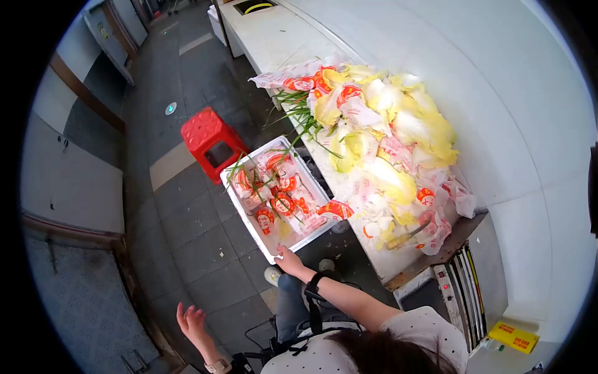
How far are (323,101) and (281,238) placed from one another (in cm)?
88.9

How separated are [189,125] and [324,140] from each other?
0.975 metres

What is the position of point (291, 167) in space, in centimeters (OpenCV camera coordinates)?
(-13.0, -14.1, 113.9)

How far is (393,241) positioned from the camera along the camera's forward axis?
1.868 feet

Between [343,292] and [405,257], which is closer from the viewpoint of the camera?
[343,292]

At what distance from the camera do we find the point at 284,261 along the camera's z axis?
0.530m

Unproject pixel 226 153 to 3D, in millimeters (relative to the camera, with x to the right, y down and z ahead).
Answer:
(-663, -292, 1348)

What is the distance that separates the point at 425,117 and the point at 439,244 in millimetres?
423

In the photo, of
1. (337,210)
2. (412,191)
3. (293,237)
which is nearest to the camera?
(412,191)

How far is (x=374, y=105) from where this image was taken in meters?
0.516

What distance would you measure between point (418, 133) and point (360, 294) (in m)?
0.459

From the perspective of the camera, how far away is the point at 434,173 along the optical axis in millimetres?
551

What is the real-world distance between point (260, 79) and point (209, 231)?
1.189 m

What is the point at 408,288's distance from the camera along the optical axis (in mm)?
462

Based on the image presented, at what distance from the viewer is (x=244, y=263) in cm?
130.4

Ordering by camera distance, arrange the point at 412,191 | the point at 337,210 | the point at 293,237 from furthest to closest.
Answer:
the point at 293,237 → the point at 337,210 → the point at 412,191

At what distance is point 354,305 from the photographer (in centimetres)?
36.0

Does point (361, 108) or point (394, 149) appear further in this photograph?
point (394, 149)

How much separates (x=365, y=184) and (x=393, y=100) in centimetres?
29.1

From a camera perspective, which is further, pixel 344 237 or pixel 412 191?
pixel 344 237

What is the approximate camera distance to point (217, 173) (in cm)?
126.3

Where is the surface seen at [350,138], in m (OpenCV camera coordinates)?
(0.119, -0.166, 0.583)

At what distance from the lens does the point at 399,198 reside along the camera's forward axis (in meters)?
0.558
